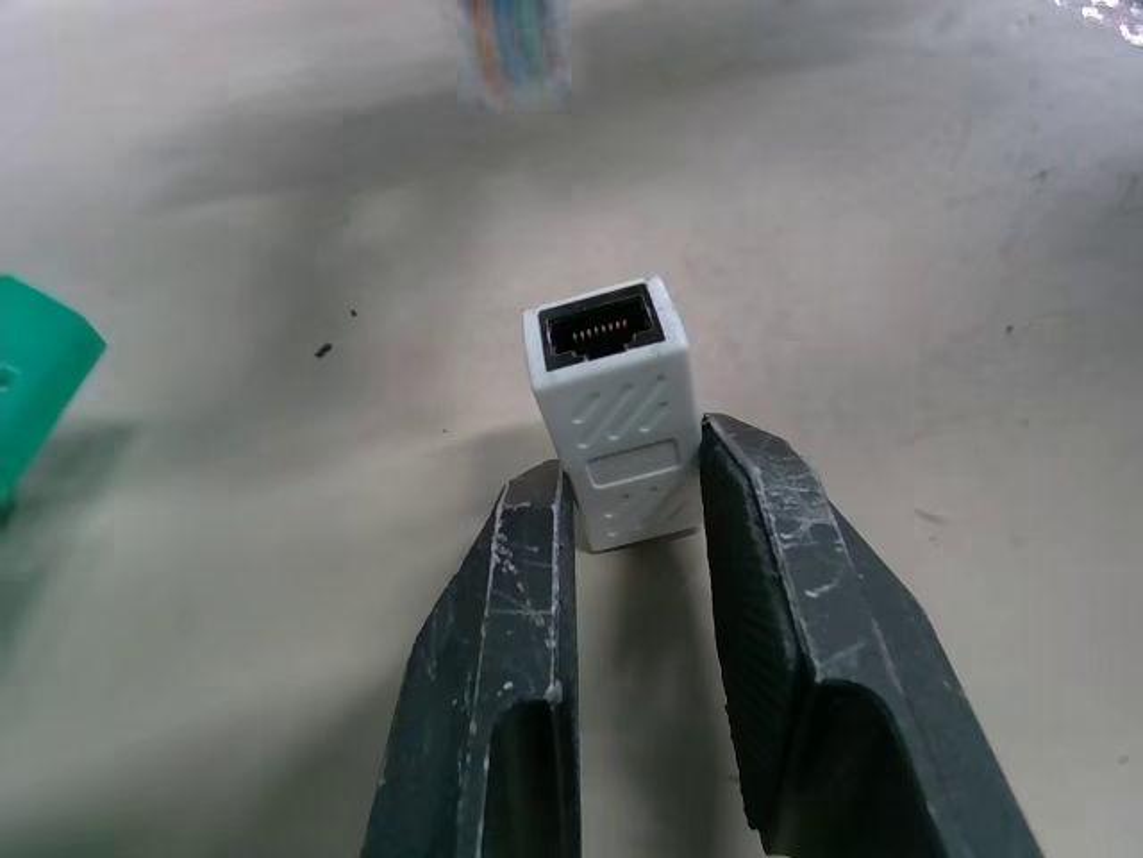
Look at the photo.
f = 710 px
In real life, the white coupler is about 36 millimetres long.
